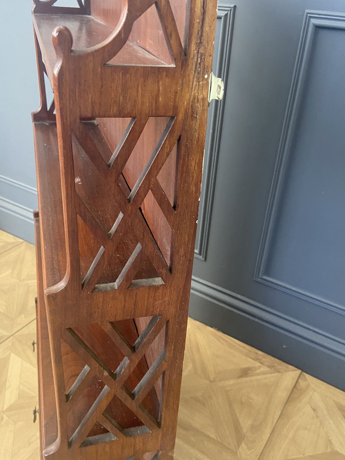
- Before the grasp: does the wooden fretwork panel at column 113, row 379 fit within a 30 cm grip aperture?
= yes
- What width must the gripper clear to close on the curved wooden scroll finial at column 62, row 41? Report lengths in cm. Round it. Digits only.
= 2
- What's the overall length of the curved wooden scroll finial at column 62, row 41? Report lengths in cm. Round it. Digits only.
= 3
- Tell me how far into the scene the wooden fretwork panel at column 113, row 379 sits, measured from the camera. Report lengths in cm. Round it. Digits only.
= 73
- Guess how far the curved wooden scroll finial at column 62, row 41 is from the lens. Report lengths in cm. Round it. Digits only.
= 55
